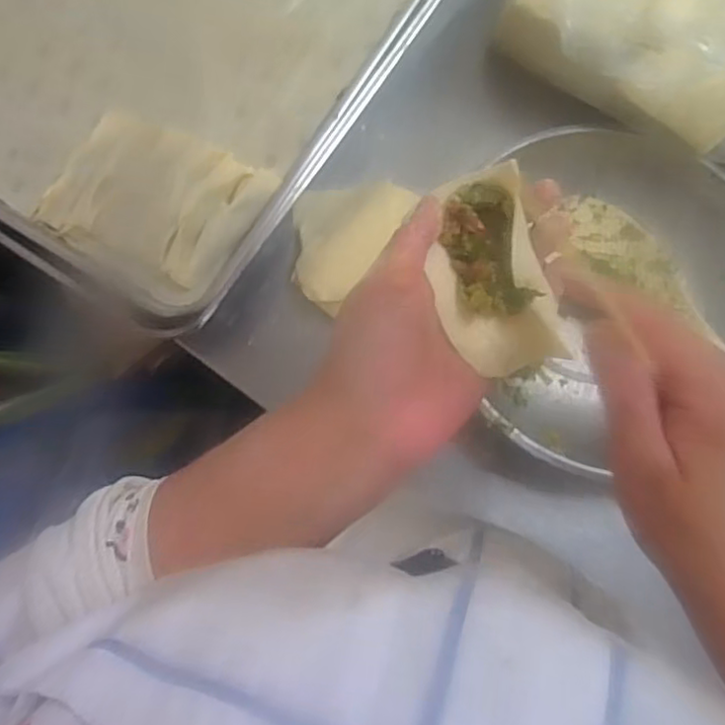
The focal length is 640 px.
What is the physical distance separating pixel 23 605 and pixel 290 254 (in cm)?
29.1

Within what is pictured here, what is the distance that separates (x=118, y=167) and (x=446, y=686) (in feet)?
1.320

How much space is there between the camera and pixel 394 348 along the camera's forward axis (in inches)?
10.83

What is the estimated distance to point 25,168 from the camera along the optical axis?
0.493 m

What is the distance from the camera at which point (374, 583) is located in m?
0.230

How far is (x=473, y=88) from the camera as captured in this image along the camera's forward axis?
1.871 feet

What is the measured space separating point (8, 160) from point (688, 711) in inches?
21.23

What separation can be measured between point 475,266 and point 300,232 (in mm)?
232

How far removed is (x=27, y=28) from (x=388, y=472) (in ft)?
1.688

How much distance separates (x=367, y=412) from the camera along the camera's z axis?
0.277m

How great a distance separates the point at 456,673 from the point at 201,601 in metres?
0.083

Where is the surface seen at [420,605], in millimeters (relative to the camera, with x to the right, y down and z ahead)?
(19, 73, 226)

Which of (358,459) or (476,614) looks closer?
(476,614)

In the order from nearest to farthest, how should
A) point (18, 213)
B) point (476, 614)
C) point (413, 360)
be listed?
point (476, 614) < point (413, 360) < point (18, 213)

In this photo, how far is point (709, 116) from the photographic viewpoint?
1.371 ft

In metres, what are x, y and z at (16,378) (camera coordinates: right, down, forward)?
(-0.348, 0.007, 0.676)

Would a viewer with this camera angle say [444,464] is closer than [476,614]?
No

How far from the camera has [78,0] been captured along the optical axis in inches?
20.66

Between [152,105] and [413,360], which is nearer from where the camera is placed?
[413,360]

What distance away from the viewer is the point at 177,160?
0.462 meters

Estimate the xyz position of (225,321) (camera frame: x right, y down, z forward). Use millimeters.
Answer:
(-105, -37, 504)

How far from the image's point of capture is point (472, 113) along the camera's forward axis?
0.579m

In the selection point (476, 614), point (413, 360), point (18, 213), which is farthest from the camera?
point (18, 213)
